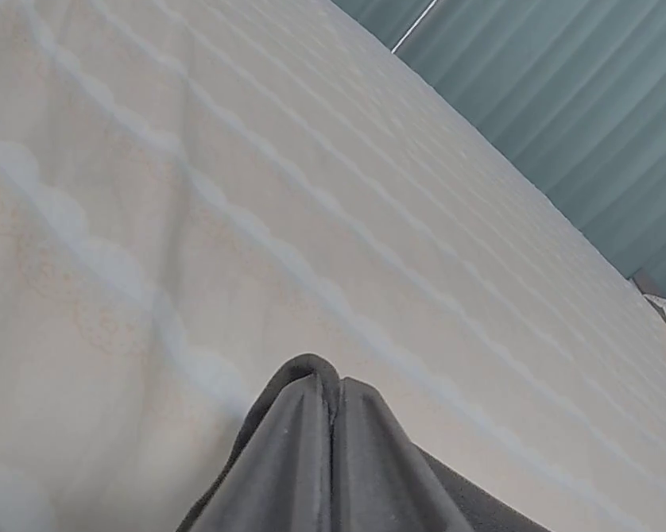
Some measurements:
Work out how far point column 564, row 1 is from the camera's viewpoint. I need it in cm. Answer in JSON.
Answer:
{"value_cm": 112.0}
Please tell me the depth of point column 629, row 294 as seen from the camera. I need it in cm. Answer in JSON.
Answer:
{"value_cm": 98.5}
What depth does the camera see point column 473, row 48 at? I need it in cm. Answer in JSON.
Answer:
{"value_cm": 127.6}
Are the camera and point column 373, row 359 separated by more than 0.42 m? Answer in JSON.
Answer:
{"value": false}
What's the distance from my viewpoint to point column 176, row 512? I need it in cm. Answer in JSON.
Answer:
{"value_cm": 11.1}
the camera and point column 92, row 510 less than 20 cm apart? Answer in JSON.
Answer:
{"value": true}
